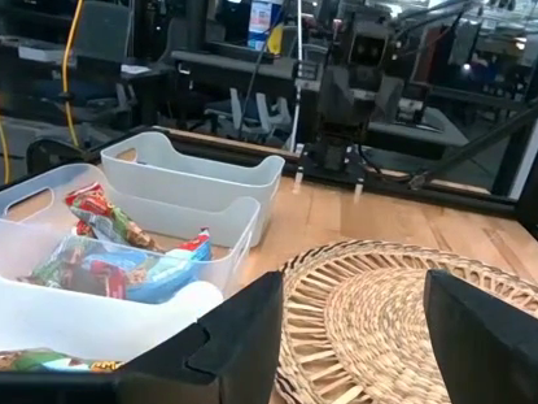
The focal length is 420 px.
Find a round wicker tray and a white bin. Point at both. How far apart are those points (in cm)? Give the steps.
Round wicker tray: pixel (361, 387), depth: about 31.2 cm
White bin: pixel (165, 173), depth: about 44.7 cm
Offset across the image: about 25.7 cm
Depth offset = 44.7 - 31.2 = 13.5 cm
Distance = sqrt(offset across the image^2 + depth offset^2) = sqrt(25.7^2 + 13.5^2) = 29.0 cm
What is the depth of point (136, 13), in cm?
316.4
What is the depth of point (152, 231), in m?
0.483
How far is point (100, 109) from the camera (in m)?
2.984
